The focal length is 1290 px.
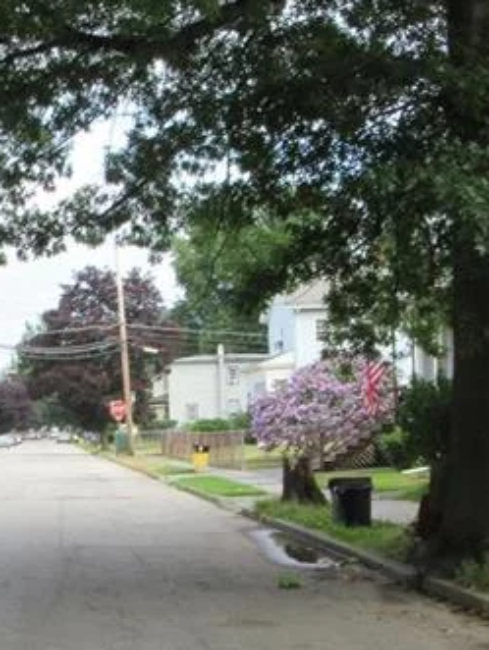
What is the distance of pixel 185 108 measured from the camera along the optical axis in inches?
540

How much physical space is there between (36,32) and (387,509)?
1210 centimetres

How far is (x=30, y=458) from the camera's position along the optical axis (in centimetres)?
7105

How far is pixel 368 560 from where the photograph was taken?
50.5 ft

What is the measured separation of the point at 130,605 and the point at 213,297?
15.9 ft

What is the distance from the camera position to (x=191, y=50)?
42.6ft

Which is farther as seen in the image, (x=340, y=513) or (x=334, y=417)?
(x=334, y=417)

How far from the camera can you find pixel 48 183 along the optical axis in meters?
15.9

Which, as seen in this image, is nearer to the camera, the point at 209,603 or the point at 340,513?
the point at 209,603

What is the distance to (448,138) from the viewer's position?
11.5m

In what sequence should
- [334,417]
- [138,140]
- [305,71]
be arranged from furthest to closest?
[334,417], [138,140], [305,71]

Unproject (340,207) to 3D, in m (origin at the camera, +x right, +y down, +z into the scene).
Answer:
(0.93, -1.15, 12.65)

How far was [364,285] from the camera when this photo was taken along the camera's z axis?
44.7 ft

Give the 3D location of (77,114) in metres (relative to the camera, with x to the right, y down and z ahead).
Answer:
(-1.93, -2.43, 14.79)

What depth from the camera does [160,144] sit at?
46.3 ft

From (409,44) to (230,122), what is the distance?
6.32 feet

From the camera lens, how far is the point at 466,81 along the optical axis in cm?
1113

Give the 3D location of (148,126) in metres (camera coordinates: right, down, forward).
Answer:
(-1.07, -2.21, 14.29)

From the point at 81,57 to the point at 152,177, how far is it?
5.35ft

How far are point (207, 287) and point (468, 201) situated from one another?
5.71 metres

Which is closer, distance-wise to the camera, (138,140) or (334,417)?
(138,140)

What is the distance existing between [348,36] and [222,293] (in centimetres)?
374

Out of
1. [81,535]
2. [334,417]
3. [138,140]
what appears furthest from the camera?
[334,417]
